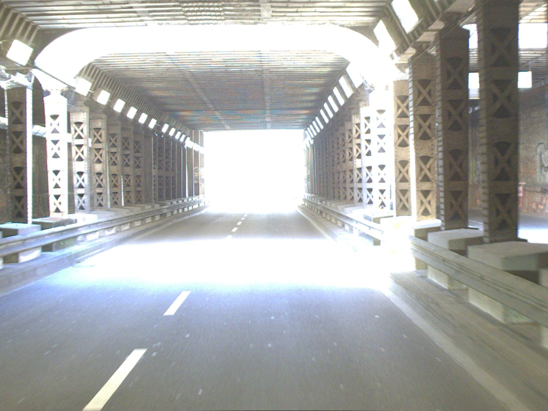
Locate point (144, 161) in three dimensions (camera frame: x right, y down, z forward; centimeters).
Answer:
(-467, -156, 4221)

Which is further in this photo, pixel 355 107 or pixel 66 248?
pixel 355 107

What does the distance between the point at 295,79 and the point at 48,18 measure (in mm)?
15100

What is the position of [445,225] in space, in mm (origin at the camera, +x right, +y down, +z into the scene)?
(2734, 313, 18690)

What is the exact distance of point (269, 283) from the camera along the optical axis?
61.5 feet

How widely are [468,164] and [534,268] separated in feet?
19.8

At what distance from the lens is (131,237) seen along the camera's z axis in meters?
32.4

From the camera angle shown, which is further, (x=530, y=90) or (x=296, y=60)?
(x=296, y=60)

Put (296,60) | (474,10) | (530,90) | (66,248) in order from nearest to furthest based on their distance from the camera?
(530,90), (474,10), (66,248), (296,60)

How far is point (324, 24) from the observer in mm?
23853

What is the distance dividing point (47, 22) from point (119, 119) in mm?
13018

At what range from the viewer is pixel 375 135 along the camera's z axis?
31568mm

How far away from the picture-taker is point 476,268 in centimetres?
1251

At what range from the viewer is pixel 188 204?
5738cm

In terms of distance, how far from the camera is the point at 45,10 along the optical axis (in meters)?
21.1

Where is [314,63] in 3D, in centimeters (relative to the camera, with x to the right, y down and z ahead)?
(110, -380, 3153)

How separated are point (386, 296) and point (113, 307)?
12.4 feet

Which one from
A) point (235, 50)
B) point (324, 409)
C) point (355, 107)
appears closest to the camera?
point (324, 409)

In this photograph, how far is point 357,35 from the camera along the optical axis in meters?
28.3

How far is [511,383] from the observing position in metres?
8.92

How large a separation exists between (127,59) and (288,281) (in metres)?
12.4

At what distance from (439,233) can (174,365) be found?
8.56 metres

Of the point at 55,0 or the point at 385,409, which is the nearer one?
the point at 385,409
